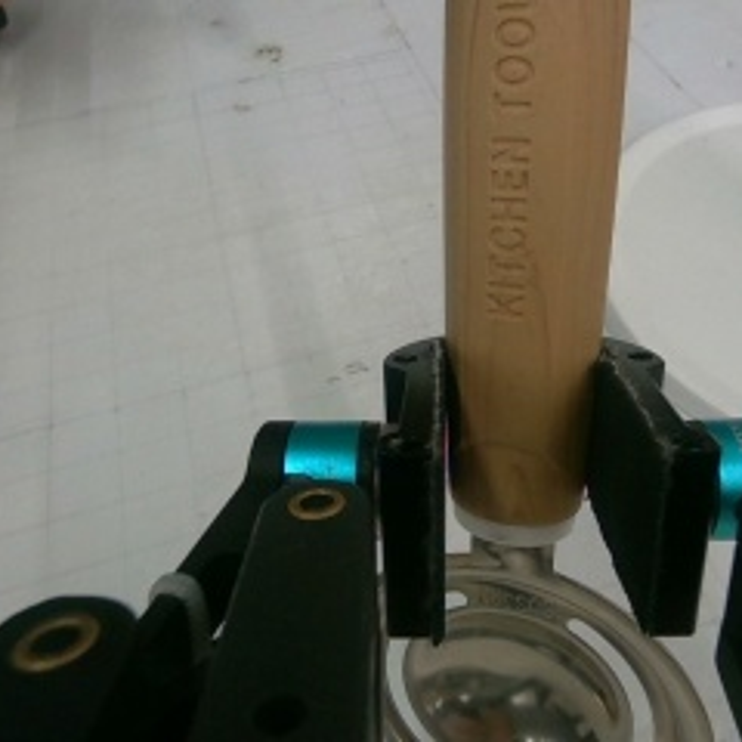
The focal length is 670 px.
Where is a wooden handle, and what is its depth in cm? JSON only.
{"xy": [536, 51], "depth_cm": 8.2}
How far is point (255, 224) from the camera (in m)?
0.30
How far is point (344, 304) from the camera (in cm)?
27.3
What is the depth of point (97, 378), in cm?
25.4
